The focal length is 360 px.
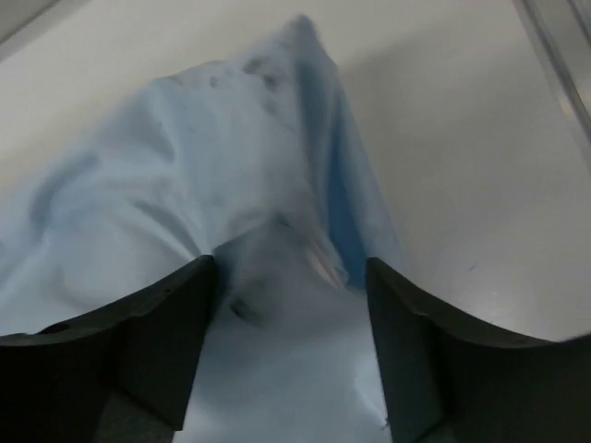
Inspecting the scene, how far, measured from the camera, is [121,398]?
0.074 meters

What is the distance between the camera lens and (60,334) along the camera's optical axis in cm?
7.0

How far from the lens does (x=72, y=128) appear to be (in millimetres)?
356

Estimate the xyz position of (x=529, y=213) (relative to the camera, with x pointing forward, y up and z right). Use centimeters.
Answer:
(29.8, 0.4, 18.7)

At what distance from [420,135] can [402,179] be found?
0.040m

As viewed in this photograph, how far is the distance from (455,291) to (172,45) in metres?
0.337

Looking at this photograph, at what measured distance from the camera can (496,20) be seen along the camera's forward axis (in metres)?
0.288

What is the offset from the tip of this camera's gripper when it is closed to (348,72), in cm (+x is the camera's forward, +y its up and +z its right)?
(16.1, 14.5, 4.4)

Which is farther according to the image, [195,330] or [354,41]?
[354,41]

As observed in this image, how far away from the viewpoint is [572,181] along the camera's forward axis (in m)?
0.291

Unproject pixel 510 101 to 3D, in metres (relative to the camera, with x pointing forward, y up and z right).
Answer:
(0.293, 0.095, 0.168)

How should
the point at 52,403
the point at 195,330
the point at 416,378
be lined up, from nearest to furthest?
the point at 52,403 → the point at 416,378 → the point at 195,330

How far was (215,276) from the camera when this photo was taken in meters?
0.147

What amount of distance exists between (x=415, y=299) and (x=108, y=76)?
36.5 centimetres

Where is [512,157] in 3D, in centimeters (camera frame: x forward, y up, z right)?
(29.6, 5.1, 17.2)

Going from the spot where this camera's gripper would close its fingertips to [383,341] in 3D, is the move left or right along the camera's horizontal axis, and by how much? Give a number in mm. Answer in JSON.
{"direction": "right", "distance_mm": 32}

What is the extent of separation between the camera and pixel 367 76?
0.308 meters

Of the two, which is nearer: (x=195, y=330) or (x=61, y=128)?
(x=195, y=330)

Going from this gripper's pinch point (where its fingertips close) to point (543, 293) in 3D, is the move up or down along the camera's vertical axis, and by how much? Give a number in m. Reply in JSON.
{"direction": "down", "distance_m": 0.044}

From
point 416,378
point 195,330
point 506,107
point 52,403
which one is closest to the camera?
point 52,403

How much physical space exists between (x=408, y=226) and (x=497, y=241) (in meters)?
0.074

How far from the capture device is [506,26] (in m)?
0.288

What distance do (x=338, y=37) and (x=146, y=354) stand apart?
299 millimetres

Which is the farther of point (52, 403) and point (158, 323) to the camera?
point (158, 323)

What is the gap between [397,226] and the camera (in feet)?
1.036

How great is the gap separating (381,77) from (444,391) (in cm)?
28.6

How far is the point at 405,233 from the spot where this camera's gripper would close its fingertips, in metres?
0.191
